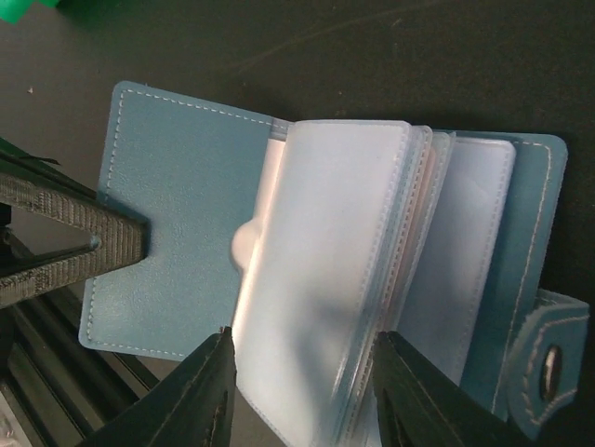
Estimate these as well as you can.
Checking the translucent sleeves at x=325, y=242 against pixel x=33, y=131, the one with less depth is the translucent sleeves at x=325, y=242.
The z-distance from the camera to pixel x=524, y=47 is 11 cm.
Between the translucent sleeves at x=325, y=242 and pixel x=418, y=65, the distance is 7 cm.
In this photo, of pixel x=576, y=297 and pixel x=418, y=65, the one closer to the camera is pixel x=576, y=297.
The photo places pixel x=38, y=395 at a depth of 23 cm.
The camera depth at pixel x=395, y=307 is 10 cm.
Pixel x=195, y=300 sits 14 cm from the camera.
